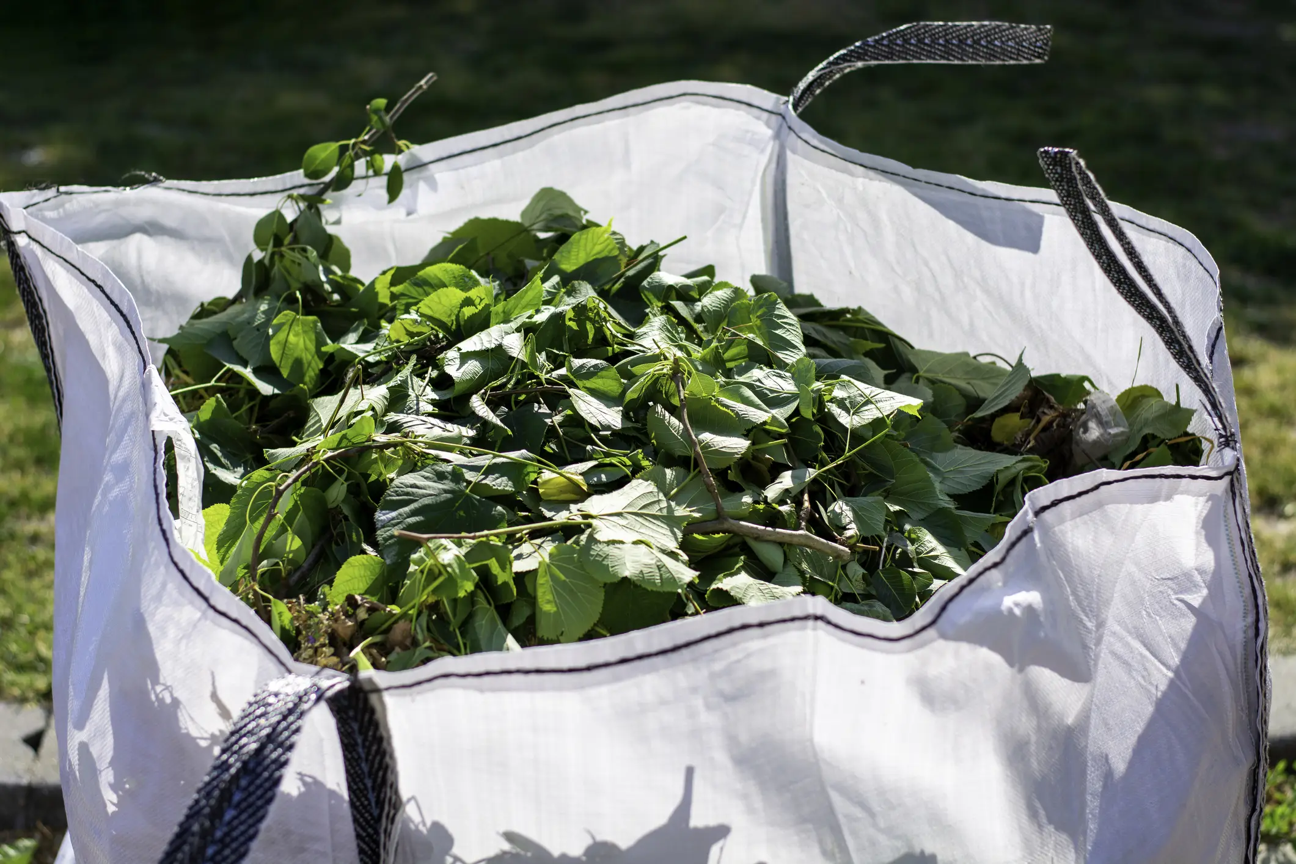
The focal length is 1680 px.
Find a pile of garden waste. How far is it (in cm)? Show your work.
Pixel: (591, 434)
Edge pixels: (179, 403), (1197, 457)
Span in pixels = sqrt((1197 - 179)^2 + (457 - 403)^2) = 1019 px
Actual span: about 86.3 cm
Distance = focal length * actual span / span in pixels = 1680 * 86.3 / 1019 = 142.3 cm
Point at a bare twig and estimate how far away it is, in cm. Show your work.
Pixel: (739, 523)
Edge pixels: (676, 391), (849, 560)
Span in pixels = sqrt((849 - 676)^2 + (560 - 391)^2) = 242 px
Actual span: about 19.0 cm
Distance = focal length * actual span / span in pixels = 1680 * 19.0 / 242 = 131.9 cm
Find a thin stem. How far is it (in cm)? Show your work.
Pixel: (494, 530)
Edge pixels: (398, 535), (587, 522)
Span in pixels = sqrt((587 - 398)^2 + (535 - 522)^2) = 189 px
Actual span: about 14.0 cm
Distance = focal length * actual span / span in pixels = 1680 * 14.0 / 189 = 124.4 cm
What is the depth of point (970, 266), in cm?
169.4
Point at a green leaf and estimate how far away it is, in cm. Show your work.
Pixel: (432, 509)
Edge pixels: (373, 521), (503, 508)
Span in pixels = sqrt((503 - 373)^2 + (521 - 508)^2) = 131 px
Actual span: about 10.0 cm
Distance = focal length * actual span / span in pixels = 1680 * 10.0 / 131 = 128.2 cm
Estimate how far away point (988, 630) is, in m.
1.120
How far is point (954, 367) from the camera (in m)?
1.627
